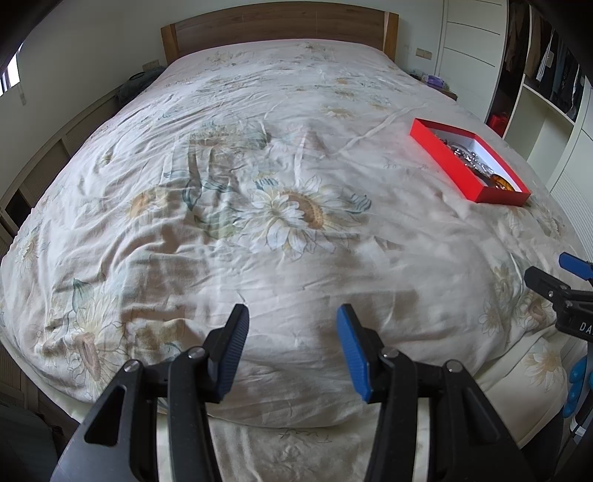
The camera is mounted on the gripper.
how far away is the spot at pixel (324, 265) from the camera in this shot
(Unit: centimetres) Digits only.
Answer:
17.6
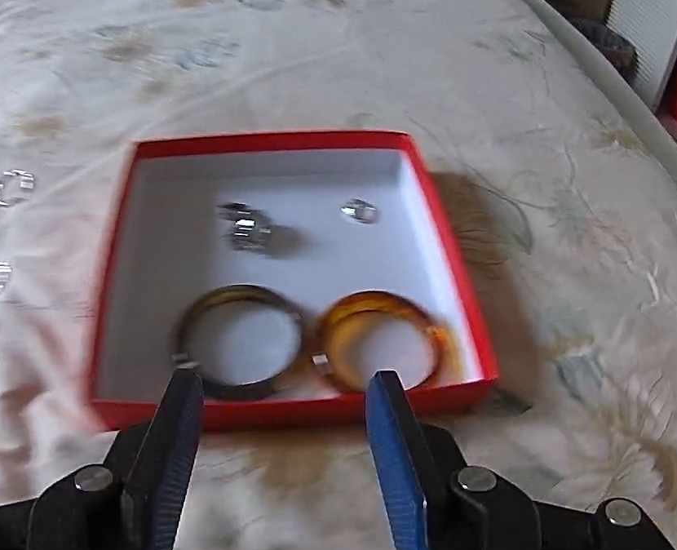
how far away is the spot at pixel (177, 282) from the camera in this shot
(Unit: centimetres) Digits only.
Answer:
30.5
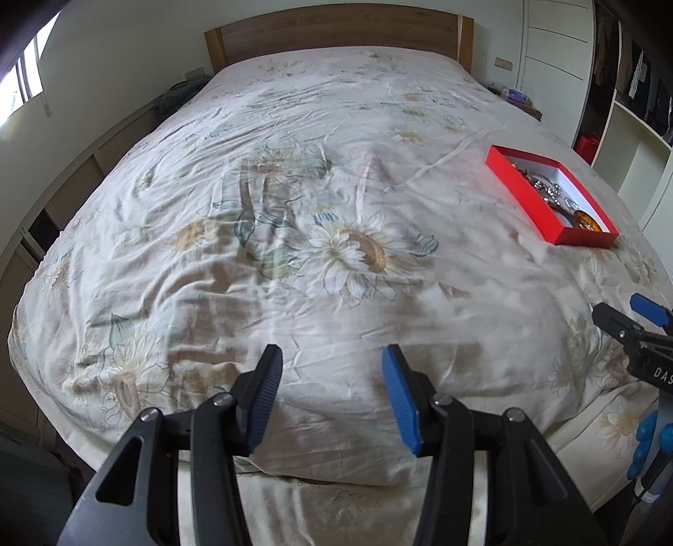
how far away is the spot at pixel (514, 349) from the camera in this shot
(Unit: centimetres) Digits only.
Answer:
17.3
